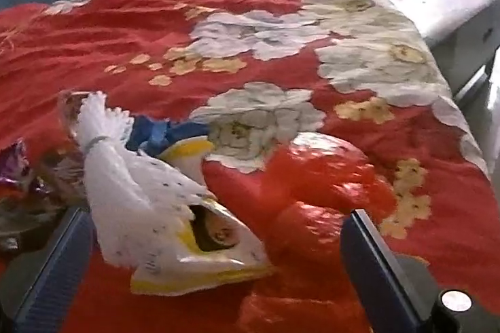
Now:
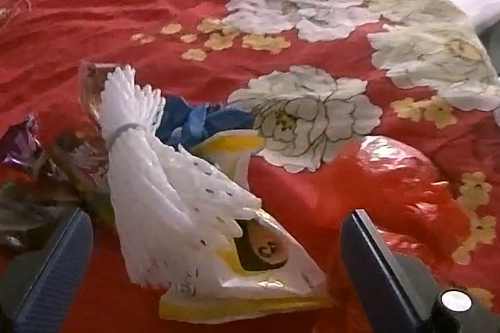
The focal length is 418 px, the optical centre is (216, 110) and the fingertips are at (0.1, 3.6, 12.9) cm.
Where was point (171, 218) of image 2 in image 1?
[136, 208]
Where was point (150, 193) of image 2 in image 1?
[118, 189]
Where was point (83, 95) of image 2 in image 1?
[63, 120]
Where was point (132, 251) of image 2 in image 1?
[106, 239]
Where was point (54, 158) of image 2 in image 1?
[41, 174]
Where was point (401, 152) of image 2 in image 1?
[330, 143]
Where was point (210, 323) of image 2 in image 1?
[173, 295]
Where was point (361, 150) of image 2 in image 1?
[292, 144]
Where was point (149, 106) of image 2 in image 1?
[119, 123]
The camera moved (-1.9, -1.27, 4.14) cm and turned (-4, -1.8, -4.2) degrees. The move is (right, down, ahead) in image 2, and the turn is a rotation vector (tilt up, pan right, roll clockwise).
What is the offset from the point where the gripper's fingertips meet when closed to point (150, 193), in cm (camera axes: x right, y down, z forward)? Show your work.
Same point in image 1: (118, 189)
Lens distortion: small
With the camera's turn undone = (118, 189) rotated by (4, 1.8, 4.2) degrees = (128, 152)
Disparity in y = 152 - 193 = -41 px
Pixels from centre = 152 - 110 = 42 px
Depth = (focal length * move down - pixels from centre * move ahead) / disparity = (418 * (-1.27) - 42 * 4.14) / (-41) = (-530.86 - 173.88) / (-41) = -704.74 / (-41) = 17.2 cm
Right of the camera = (x - centre x) * depth / focal length = (150 - 216) * 17.2 / 418 = -2.7 cm
Down from the camera = (y - centre y) * depth / focal length = (193 - 110) * 17.2 / 418 = 3.4 cm
Offset = (right, down, depth) - fingertips = (-2.7, 3.4, 17.2) - (0.1, 3.6, 12.9) = (-2.8, -0.2, 4.3) cm
Between the fingers? no
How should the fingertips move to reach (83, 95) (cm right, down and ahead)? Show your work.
Same point in image 1: (63, 120)
Lens distortion: small
With the camera's turn undone = (63, 120) rotated by (4, 1.8, 4.2) degrees = (78, 80)
Disparity in y = 80 - 95 = -15 px
Pixels from centre = 80 - 110 = -30 px
Depth = (focal length * move down - pixels from centre * move ahead) / disparity = (418 * (-1.27) - (-30) * 4.14) / (-15) = (-530.86 - (-124.2)) / (-15) = -406.66 / (-15) = 27.1 cm
Right of the camera ~ -8.9 cm
Down from the camera ~ -1.0 cm
Offset = (right, down, depth) - fingertips = (-8.9, -1.0, 27.1) - (0.1, 3.6, 12.9) = (-9.0, -4.6, 14.2) cm
Between the fingers? no
